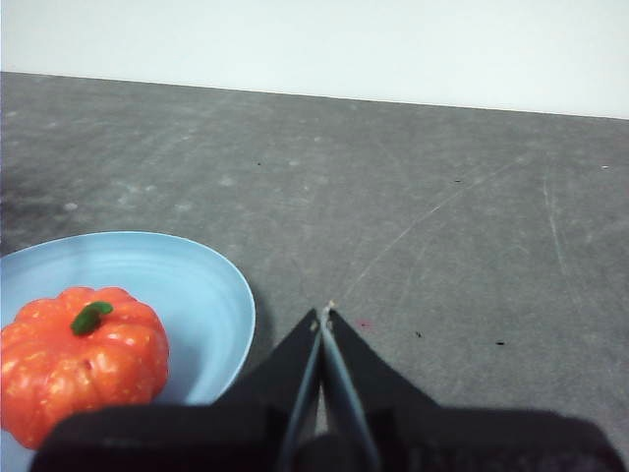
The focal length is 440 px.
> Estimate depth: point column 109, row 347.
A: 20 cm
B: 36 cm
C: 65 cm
A
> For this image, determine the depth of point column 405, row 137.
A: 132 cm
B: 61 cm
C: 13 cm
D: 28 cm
B
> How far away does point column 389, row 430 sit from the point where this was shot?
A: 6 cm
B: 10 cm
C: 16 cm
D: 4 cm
A
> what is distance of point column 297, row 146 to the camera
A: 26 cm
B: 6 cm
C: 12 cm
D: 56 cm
D
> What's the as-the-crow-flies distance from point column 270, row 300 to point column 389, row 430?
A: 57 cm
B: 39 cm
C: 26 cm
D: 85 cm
C
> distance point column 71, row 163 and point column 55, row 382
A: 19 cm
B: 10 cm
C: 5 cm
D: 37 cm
D
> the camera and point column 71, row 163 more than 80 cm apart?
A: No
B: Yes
A
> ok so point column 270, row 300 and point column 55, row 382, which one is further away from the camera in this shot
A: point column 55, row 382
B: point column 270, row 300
B
